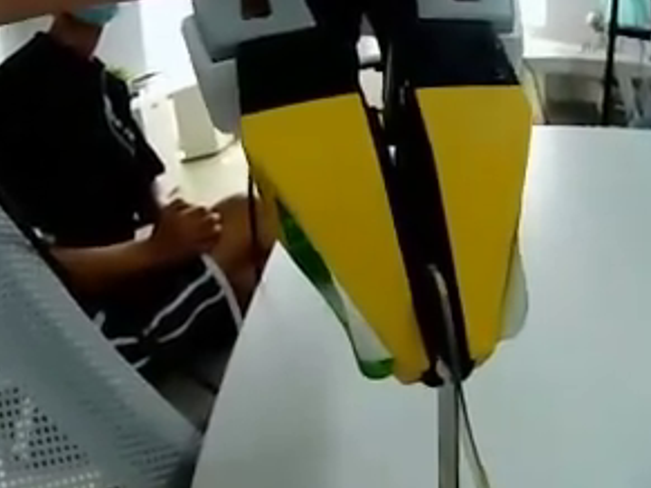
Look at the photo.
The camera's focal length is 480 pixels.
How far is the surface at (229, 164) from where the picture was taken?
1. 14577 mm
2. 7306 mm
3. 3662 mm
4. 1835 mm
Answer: 3
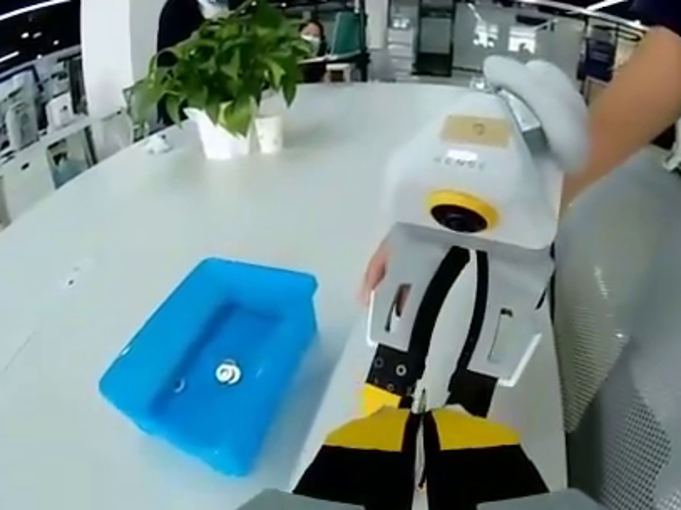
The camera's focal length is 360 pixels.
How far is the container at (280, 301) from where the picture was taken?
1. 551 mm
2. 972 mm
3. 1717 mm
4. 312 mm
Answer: 4
